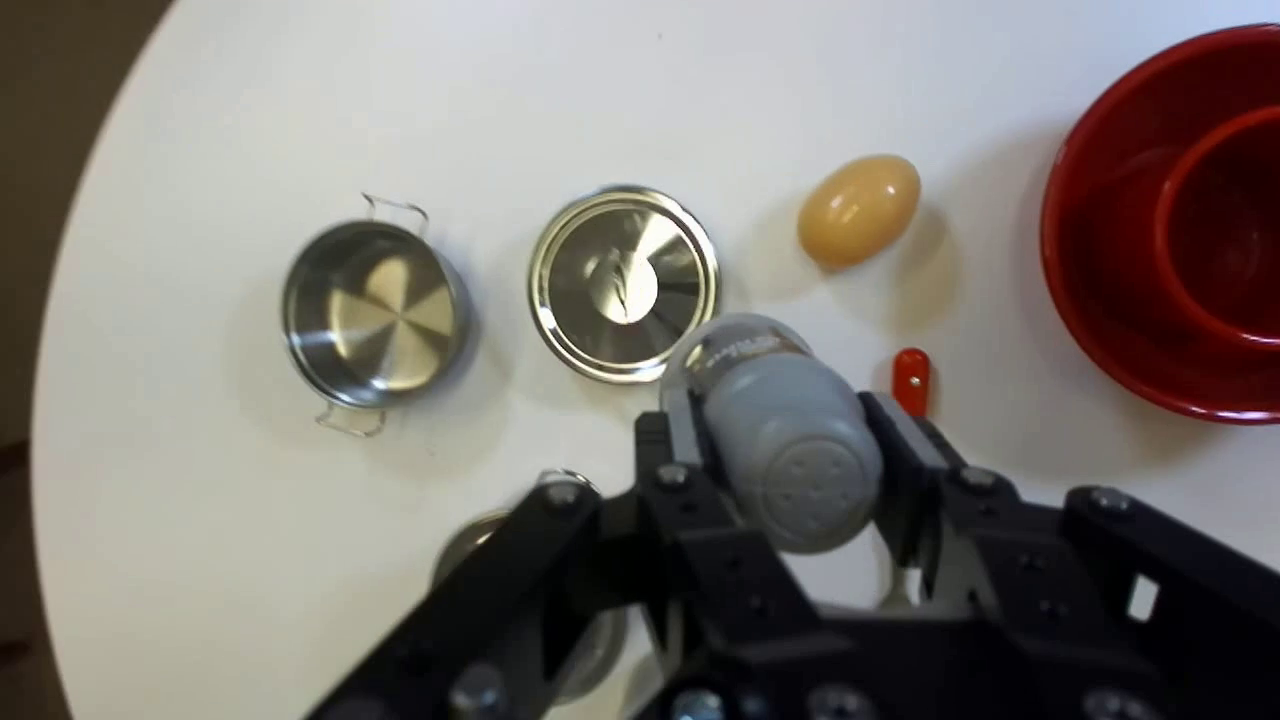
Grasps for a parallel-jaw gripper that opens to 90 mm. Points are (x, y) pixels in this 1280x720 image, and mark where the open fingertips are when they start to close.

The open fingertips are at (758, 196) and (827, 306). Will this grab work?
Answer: No

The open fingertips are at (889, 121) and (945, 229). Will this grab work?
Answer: No

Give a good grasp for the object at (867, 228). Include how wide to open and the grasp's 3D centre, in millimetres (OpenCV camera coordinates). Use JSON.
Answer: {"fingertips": [[822, 157], [889, 271]], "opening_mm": 67, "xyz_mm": [108, -76, 373]}

